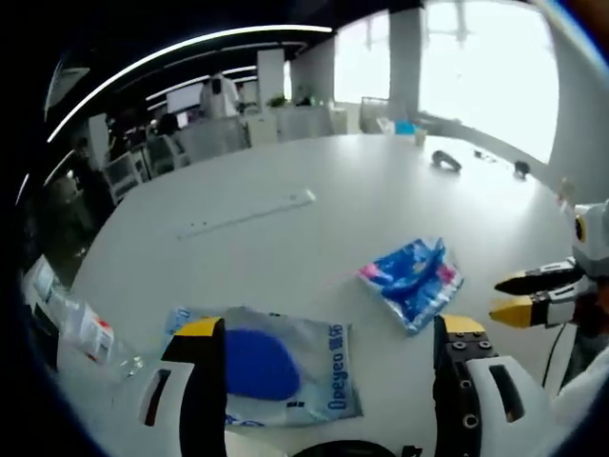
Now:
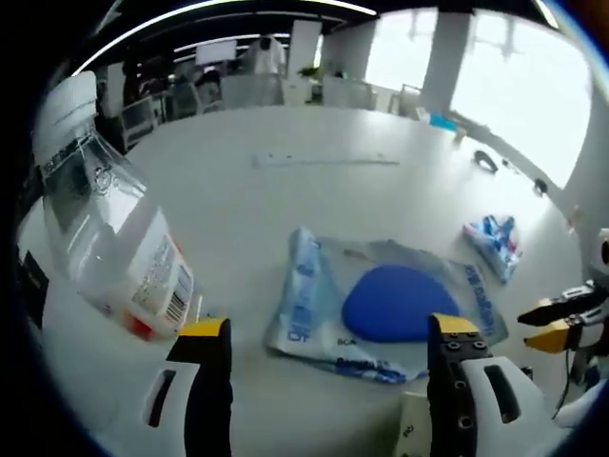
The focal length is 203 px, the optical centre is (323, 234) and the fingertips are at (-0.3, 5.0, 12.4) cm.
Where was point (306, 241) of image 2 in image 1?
[175, 312]
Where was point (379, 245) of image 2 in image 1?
[234, 311]
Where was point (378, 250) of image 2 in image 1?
[234, 316]
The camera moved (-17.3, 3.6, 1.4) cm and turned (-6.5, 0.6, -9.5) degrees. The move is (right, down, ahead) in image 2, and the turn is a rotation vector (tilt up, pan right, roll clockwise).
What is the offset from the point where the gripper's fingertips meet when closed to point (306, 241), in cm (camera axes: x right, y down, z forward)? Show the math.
In image 1: (175, 312)
Lens distortion: too large to triangulate
Estimated depth ≈ 17.3 cm
Right of the camera = (x − centre x) × depth ÷ focal length = (306 − 323) × 17.3 ÷ 203 = -1.4 cm
Down from the camera = (y − centre y) × depth ÷ focal length = (241 − 234) × 17.3 ÷ 203 = 0.6 cm
Offset = (right, down, depth) − fingertips = (-1.4, 0.6, 17.3) − (-0.3, 5.0, 12.4) = (-1.1, -4.4, 4.9) cm
Would the fingertips close on that exact spot? no
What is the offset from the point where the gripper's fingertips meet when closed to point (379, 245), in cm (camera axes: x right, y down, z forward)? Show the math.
In image 1: (234, 311)
Lens distortion: too large to triangulate
Estimated depth ≈ 19.9 cm
Right of the camera = (x − centre x) × depth ÷ focal length = (379 − 323) × 19.9 ÷ 203 = 5.5 cm
Down from the camera = (y − centre y) × depth ÷ focal length = (245 − 234) × 19.9 ÷ 203 = 1.1 cm
Offset = (right, down, depth) − fingertips = (5.5, 1.1, 19.9) − (-0.3, 5.0, 12.4) = (5.8, -3.9, 7.5) cm
Would the fingertips close on that exact spot? no
